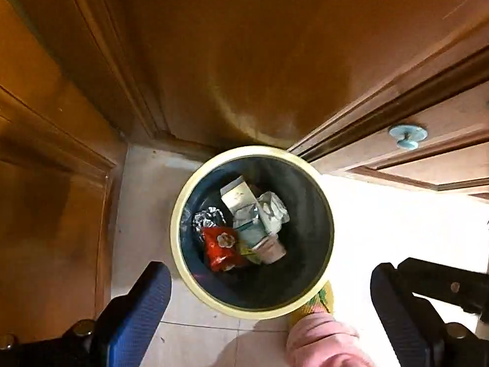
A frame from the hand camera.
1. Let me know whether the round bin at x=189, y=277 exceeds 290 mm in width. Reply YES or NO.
NO
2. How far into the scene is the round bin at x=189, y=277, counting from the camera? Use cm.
37.5 cm from the camera.
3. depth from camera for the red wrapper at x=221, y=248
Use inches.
21.5 in, roughly.
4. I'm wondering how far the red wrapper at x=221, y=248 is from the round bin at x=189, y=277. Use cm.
Roughly 17.2 cm.
